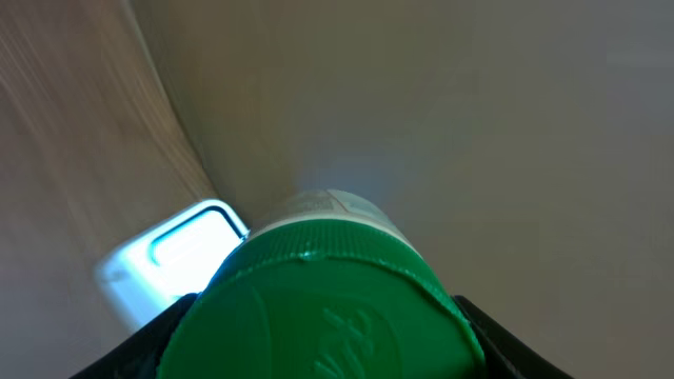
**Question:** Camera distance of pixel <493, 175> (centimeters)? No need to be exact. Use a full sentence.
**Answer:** The estimated depth of pixel <493, 175> from the camera is 26 cm.

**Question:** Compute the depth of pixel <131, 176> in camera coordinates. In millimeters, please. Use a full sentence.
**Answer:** The distance from the camera to pixel <131, 176> is 404 mm.

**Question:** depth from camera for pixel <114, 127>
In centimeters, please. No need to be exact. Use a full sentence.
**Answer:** Pixel <114, 127> has a depth from the camera of 42 cm.

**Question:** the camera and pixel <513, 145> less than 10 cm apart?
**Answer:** nope

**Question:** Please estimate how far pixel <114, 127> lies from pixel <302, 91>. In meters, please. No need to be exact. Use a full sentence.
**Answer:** As the crow flies, pixel <114, 127> to pixel <302, 91> is 0.25 m.

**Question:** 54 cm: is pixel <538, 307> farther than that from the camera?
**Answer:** nope

